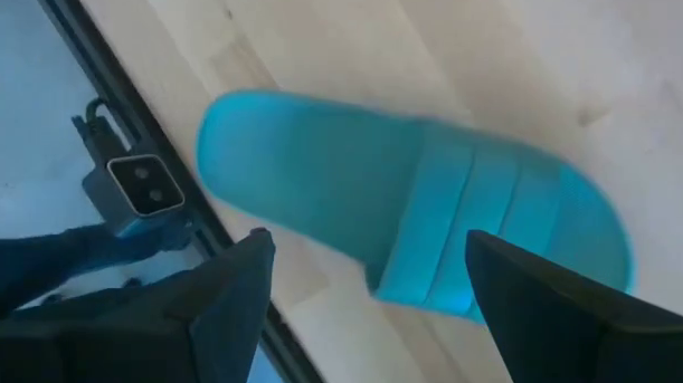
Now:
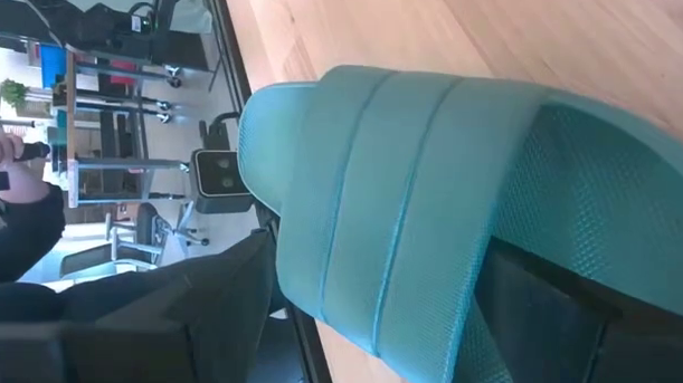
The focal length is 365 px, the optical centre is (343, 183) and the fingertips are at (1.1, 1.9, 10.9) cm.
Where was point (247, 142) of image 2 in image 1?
[209, 153]
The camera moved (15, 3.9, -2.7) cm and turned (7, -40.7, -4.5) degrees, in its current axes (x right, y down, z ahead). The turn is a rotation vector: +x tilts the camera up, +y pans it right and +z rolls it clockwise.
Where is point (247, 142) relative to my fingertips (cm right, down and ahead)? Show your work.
Match in image 1: (209, 153)
Lens distortion: small
Without the rotation = (209, 153) rotated by (-7, 40.7, 4.5) degrees = (481, 200)
Disparity in x = 481 - 247 = 234 px
Pixels from centre = 481 - 343 = 138 px
Depth = (focal length * move right - pixels from centre * move ahead) / disparity = (365 * 15 - 138 * (-2.7)) / 234 = (5475 - (-372.6)) / 234 = 5847.6 / 234 = 25.0 cm
Right of the camera = (x - centre x) * depth / focal length = (247 - 343) * 25.0 / 365 = -6.6 cm
Down from the camera = (y - centre y) * depth / focal length = (142 - 183) * 25.0 / 365 = -2.8 cm
Offset = (right, down, depth) - fingertips = (-6.6, -2.8, 25.0) - (1.1, 1.9, 10.9) = (-7.7, -4.7, 14.1) cm
Between the fingers? no
